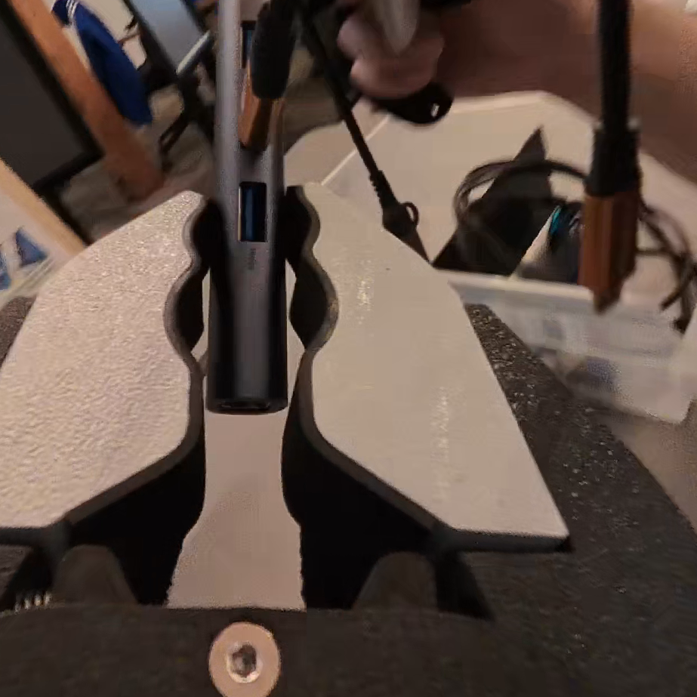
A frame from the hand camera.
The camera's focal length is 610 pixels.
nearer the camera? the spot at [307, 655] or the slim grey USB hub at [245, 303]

spot at [307, 655]

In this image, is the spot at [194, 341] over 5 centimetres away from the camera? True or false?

True.

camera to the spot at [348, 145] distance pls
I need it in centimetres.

81.2

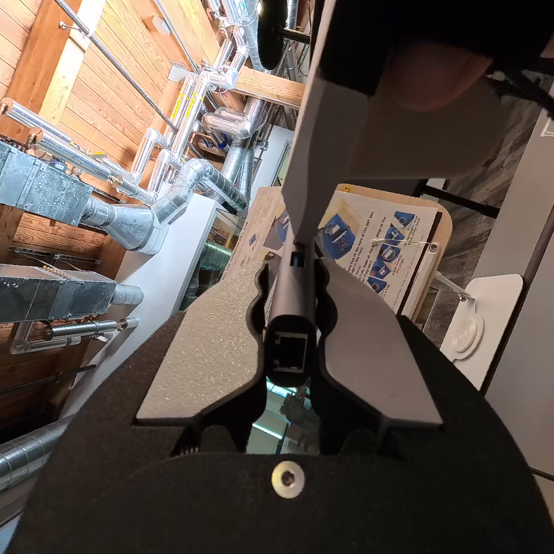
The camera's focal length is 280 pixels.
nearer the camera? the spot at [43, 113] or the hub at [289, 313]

hub at [289, 313]

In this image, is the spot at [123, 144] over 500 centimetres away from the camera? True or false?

False.

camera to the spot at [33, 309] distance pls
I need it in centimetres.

196.7

